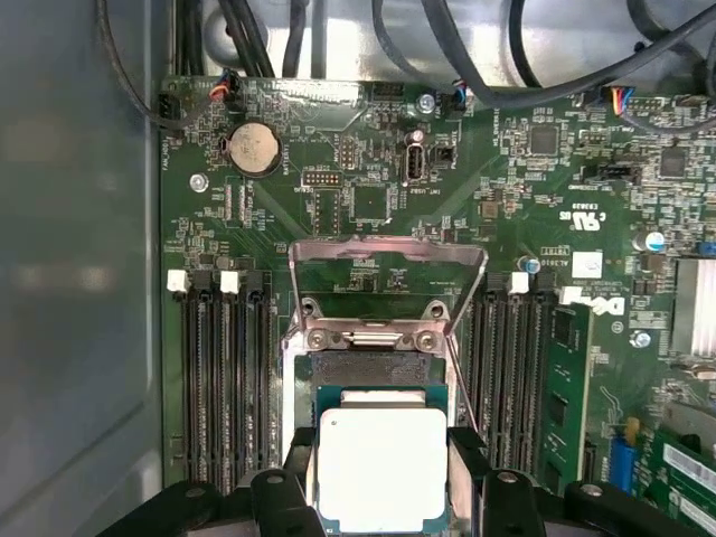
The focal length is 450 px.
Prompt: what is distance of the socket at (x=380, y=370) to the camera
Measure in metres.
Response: 0.181 m

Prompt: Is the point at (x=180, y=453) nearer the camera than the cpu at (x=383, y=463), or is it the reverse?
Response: The cpu at (x=383, y=463)

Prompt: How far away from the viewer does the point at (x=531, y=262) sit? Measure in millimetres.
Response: 188 mm

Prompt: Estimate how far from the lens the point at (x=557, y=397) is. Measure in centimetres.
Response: 18.3 cm

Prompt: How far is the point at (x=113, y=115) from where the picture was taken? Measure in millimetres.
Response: 155 mm

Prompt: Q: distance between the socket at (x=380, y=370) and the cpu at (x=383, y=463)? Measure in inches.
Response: 1.6 in

